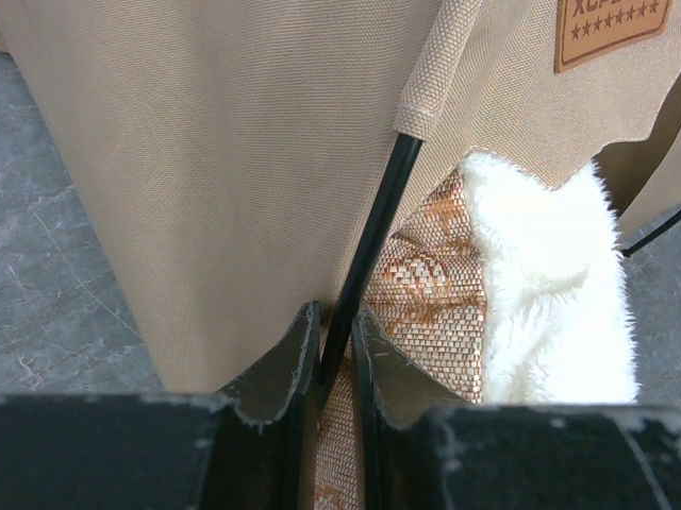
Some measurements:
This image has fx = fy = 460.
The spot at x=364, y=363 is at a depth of 95 millimeters.
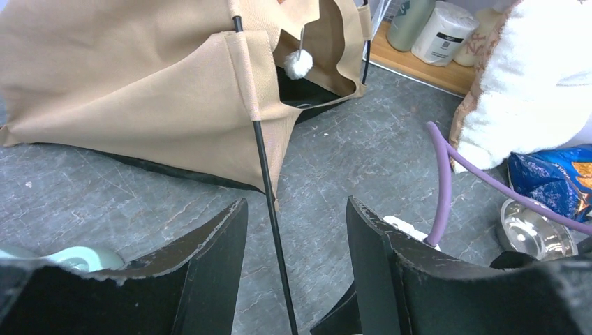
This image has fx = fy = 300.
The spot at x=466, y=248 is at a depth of 497 millimeters.
